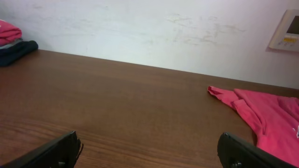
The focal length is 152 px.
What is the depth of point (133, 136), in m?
0.31
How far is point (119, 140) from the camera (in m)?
0.29
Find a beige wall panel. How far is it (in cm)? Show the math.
Location: (286, 30)
Endpoints: (283, 15), (283, 49)
Size in pixels = 49 - 15 = 34 px
Actual size ≈ 11.1 cm
Distance from the camera = focal length * actual size / size in pixels = 152 * 11.1 / 34 = 49.6 cm
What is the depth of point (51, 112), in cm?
34.1
